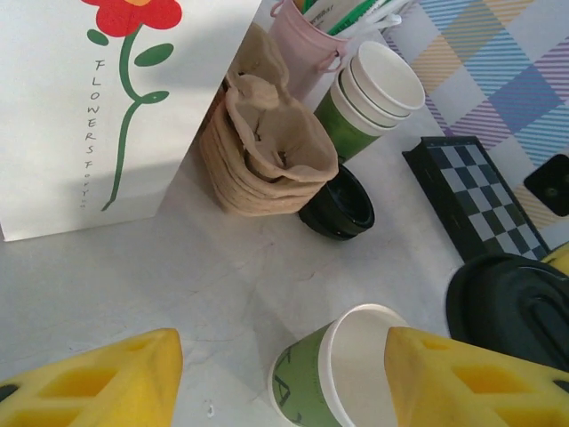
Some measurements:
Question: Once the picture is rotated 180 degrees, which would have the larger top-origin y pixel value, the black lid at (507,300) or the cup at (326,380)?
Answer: The black lid

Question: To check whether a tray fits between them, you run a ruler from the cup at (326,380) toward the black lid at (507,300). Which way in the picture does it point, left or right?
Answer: Right

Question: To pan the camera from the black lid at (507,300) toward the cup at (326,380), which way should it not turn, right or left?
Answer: Right

